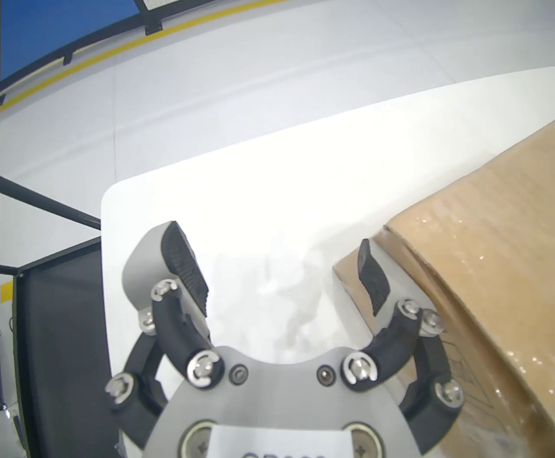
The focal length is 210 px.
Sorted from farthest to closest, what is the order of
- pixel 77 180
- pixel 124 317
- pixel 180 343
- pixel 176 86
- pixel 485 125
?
pixel 176 86
pixel 77 180
pixel 485 125
pixel 124 317
pixel 180 343

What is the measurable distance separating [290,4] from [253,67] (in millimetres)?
761

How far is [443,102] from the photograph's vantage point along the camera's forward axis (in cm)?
31.0

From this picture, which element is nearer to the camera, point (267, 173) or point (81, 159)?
point (267, 173)

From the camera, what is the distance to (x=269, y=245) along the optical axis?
263 millimetres

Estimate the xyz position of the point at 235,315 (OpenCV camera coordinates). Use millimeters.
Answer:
(-56, 102, 242)

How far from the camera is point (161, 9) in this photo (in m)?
1.439

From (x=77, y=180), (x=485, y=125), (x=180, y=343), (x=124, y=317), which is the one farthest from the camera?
(x=77, y=180)

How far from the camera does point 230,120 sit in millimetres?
1161

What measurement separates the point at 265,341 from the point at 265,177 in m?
0.208

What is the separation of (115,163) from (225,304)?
1319 millimetres

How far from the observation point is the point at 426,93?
1.031ft

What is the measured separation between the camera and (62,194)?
1083 millimetres

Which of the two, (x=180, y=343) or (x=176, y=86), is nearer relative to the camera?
(x=180, y=343)

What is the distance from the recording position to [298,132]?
1.017ft

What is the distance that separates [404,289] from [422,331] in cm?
1.8

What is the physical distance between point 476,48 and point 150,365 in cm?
225.6

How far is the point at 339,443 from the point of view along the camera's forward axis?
1.70 inches

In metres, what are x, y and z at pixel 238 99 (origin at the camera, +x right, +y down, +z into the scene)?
(-0.264, -0.767, 1.208)

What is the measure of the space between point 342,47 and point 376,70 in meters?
0.292

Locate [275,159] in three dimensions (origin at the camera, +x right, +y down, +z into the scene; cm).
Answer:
(-1.1, -10.0, 29.9)

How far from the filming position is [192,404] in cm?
5.2

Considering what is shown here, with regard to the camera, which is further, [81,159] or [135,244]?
[81,159]
